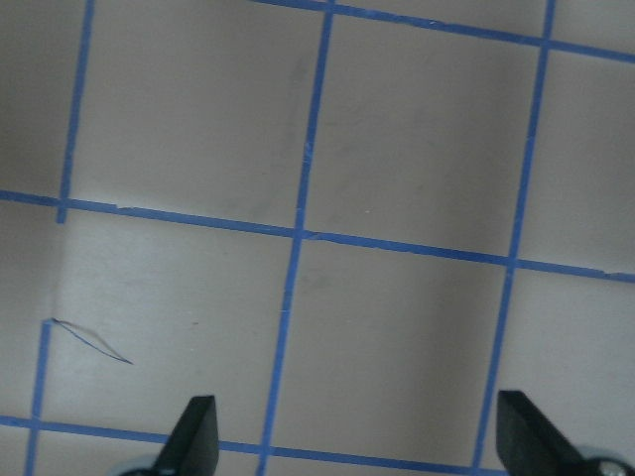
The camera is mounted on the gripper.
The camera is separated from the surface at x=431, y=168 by 50 centimetres.
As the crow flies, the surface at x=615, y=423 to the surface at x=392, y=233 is 34 centimetres.
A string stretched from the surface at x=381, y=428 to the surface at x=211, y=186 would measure 32 centimetres.
